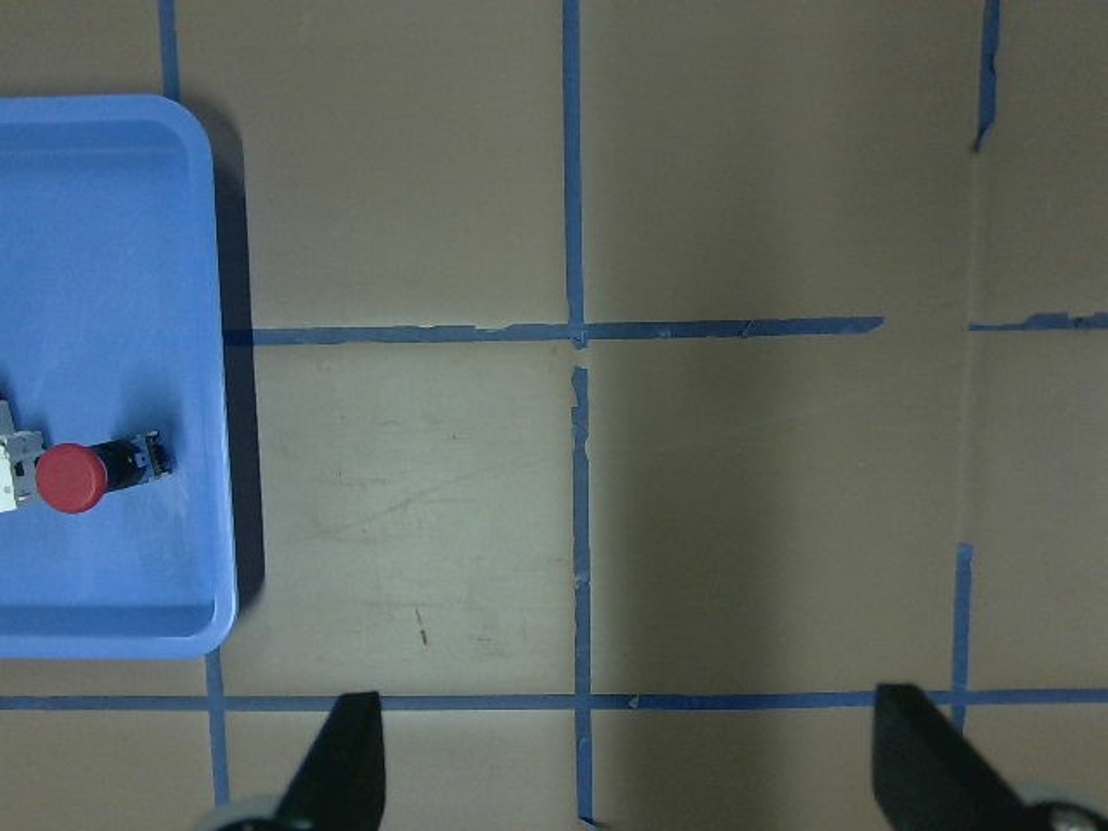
Width of the button greater than 2 cm? Write 1 for yes and 0 for no.
1
Depth estimate for the button, please. In centimetres, please.
43.4 cm
